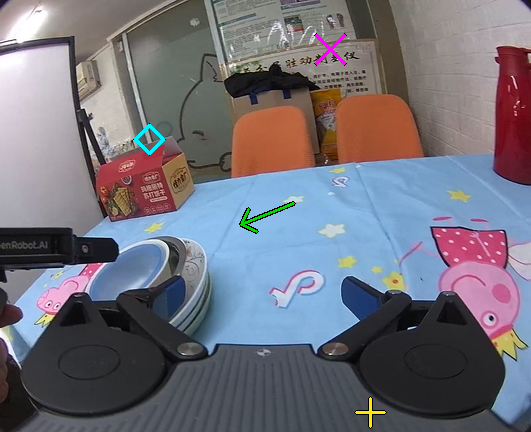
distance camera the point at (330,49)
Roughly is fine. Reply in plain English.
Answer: Depth: 1143 mm.
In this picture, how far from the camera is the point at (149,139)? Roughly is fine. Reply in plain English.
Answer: Around 1699 mm.
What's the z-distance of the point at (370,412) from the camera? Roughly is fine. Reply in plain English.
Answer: Looks like 34 mm.
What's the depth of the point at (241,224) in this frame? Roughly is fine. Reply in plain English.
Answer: It's roughly 419 mm from the lens.
